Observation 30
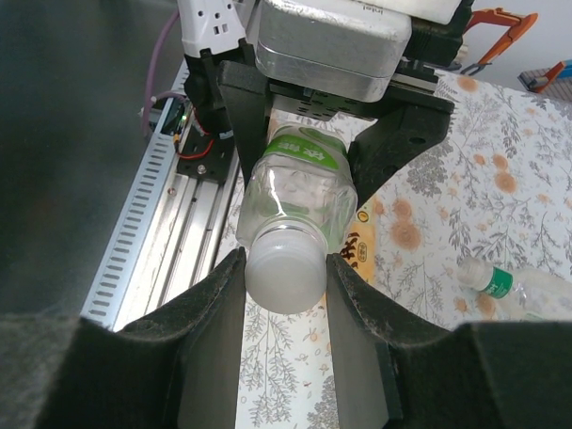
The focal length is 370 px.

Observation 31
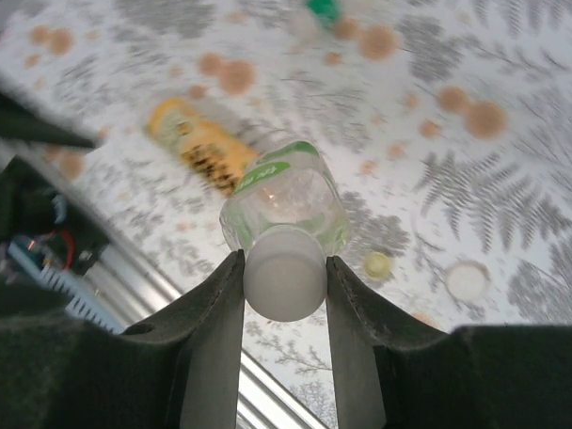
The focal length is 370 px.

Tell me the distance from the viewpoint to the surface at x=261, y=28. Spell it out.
forty-six centimetres
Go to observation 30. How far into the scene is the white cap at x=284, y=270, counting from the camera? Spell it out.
fourteen centimetres
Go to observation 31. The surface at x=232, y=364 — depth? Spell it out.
eleven centimetres
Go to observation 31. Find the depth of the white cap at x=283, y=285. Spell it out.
thirteen centimetres
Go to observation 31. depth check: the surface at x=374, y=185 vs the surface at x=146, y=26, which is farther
the surface at x=146, y=26
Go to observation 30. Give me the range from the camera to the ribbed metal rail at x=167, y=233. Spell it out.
forty-eight centimetres
